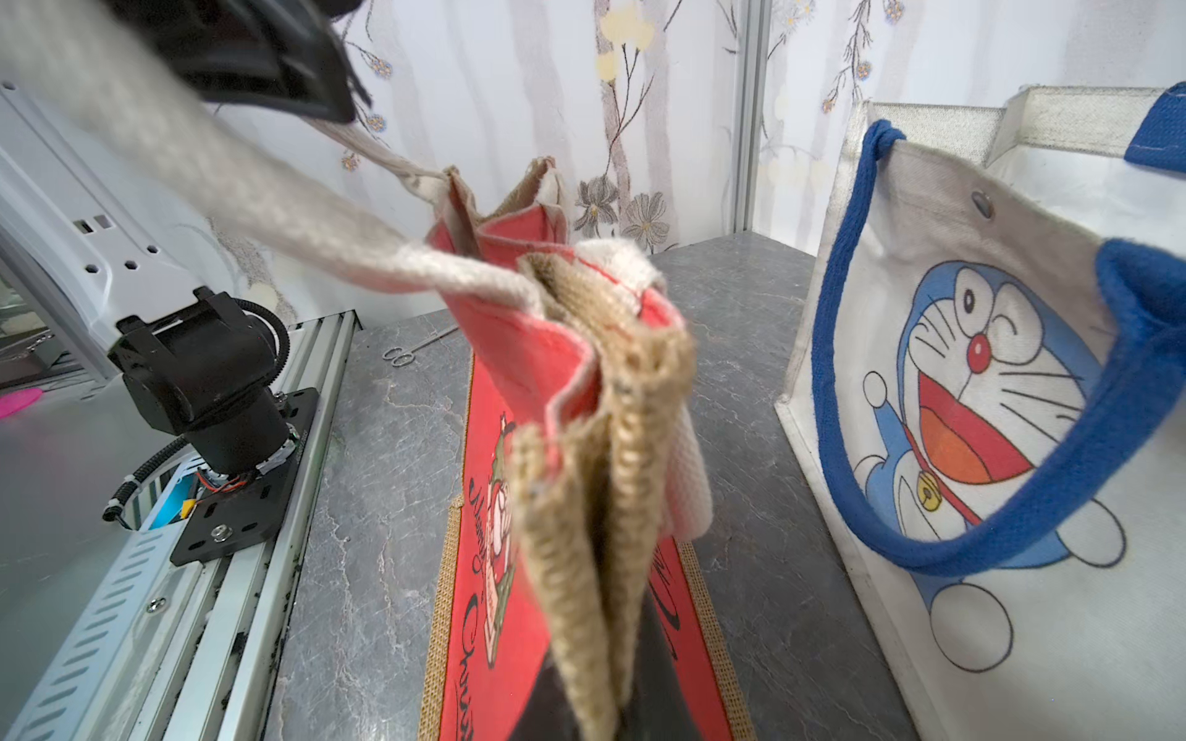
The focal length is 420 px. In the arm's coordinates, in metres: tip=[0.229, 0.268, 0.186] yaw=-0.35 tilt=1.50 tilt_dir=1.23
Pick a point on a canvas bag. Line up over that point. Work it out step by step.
Canvas bag: pixel (1007, 536)
Where the gripper would land: (604, 597)
Gap right in the image ≈ 0.127 m
Gap up in the image ≈ 0.034 m
Image right, in the arm's axes = (cos(yaw), sin(yaw)) = (cos(-0.35), sin(-0.35)) = (0.939, -0.343)
Image up, in the arm's axes = (-sin(yaw), cos(yaw)) = (0.343, 0.939)
Move = gap right · image right + gap up · image up = 0.127 · (0.939, -0.343) + 0.034 · (0.343, 0.939) = (0.131, -0.012) m
Goal = tip + move = (0.229, 0.268) + (0.131, -0.012) = (0.360, 0.256) m
Distance to move = √(0.131² + (-0.012)²) = 0.132 m
Lined up already (within 0.02 m)? 0.132 ≥ 0.02, so no
